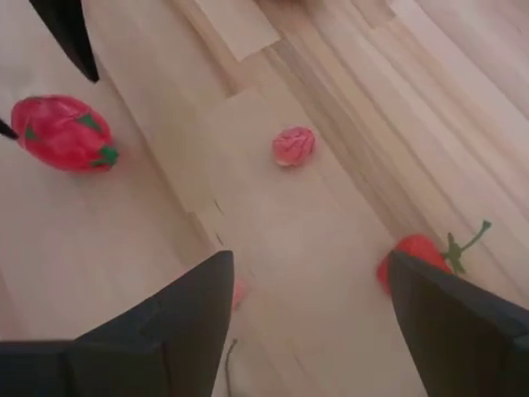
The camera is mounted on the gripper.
[request] teleop here, will the red toy fruit @ (61, 128) fit between the pads at 0.022 metres open? Answer yes or no.
[reply] No
[request] At what distance from the camera does the red toy fruit @ (61, 128) appear in metres? Number only.
[reply] 0.219
